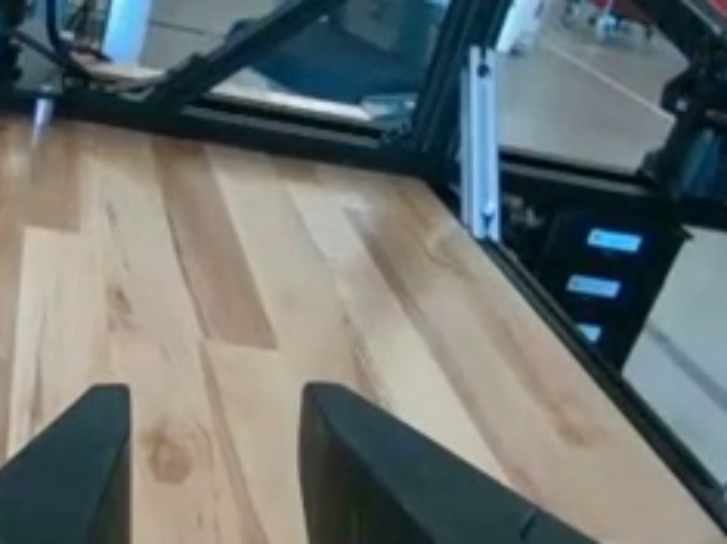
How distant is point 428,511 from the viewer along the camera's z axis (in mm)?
78

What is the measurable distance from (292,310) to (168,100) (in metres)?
0.271

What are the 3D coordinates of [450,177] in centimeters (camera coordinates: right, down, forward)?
(6.3, -7.5, 82.9)

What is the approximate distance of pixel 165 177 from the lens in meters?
0.679

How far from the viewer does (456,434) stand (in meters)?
0.491

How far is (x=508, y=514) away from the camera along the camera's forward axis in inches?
3.12

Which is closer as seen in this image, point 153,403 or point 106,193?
point 153,403

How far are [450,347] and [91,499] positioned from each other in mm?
505

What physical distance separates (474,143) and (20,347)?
1.434 feet

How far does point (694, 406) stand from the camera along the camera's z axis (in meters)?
2.710

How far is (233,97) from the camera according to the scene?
2.624 ft

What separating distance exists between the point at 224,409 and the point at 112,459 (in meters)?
0.368

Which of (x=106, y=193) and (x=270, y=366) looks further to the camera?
(x=106, y=193)

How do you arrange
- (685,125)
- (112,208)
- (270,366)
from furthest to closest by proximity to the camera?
1. (685,125)
2. (112,208)
3. (270,366)

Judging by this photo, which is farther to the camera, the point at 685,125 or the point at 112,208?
the point at 685,125

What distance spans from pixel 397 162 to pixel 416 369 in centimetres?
31.7

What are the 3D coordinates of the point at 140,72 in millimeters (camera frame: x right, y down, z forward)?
(-181, -162, 794)

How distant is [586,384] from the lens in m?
0.581

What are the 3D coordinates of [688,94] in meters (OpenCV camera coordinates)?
(0.264, -0.151, 0.923)

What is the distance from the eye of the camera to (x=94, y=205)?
601mm

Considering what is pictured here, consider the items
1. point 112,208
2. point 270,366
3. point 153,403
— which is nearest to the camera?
point 153,403

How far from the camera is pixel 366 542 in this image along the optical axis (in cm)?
8.7

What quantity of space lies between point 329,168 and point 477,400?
0.321m
